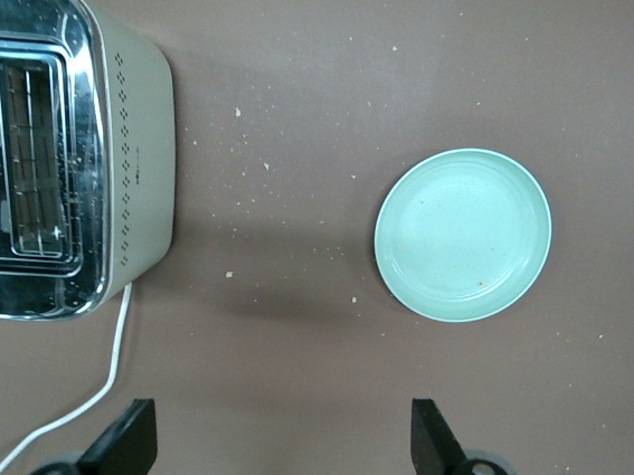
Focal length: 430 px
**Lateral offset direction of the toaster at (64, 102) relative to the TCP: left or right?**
left

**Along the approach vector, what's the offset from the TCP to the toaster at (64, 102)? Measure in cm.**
14.4 cm

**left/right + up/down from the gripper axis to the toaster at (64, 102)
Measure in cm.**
16.0 cm to the left; 14.7 cm up

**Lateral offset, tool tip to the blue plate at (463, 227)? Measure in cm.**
18.3 cm to the right

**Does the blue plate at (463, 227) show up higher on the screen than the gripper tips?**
yes

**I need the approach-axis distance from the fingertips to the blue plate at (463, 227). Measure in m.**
0.339 m

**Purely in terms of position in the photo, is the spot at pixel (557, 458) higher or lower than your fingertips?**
lower

